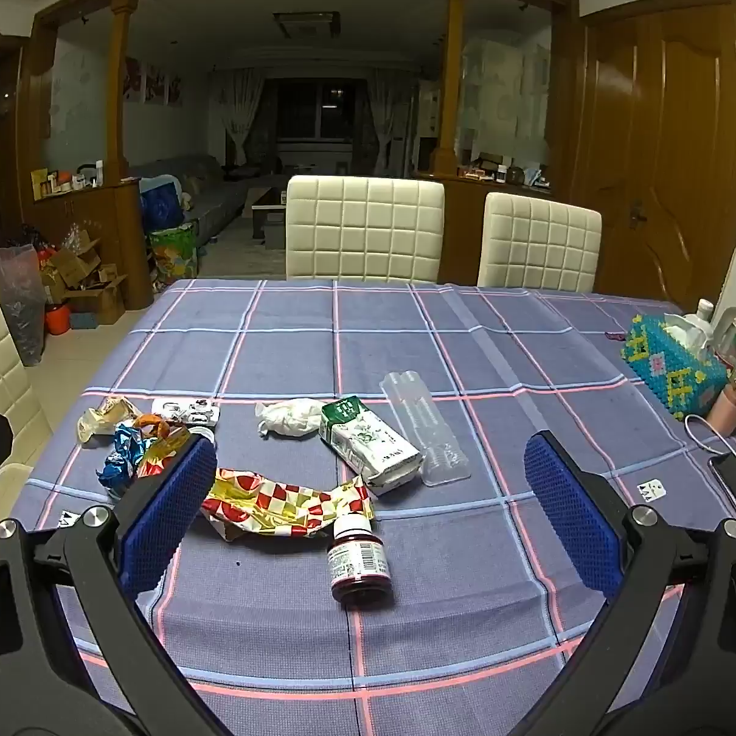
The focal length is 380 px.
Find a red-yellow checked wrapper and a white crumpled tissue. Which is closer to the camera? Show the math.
Red-yellow checked wrapper: pixel (286, 502), depth ≈ 29.2 cm
White crumpled tissue: pixel (292, 417), depth ≈ 38.1 cm
Depths: 29.2 < 38.1
Answer: red-yellow checked wrapper
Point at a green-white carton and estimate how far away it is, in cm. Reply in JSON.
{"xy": [371, 444], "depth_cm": 34.2}
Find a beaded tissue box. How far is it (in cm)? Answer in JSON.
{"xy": [670, 365], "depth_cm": 44.9}
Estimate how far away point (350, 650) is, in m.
0.19
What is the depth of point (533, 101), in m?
2.00
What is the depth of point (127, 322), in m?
2.04
